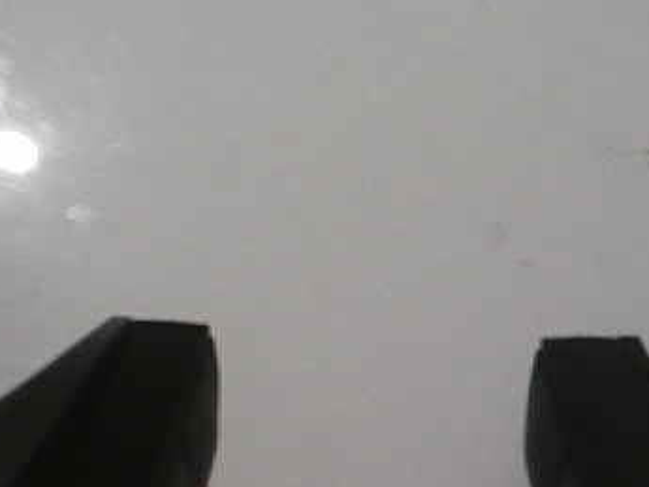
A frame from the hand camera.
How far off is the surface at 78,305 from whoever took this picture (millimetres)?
369 millimetres

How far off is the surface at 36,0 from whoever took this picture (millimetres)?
405 millimetres

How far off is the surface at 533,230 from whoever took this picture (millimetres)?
406 millimetres

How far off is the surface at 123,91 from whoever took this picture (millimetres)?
398 millimetres

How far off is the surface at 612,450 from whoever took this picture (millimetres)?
91 millimetres

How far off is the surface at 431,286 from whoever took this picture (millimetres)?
391 millimetres

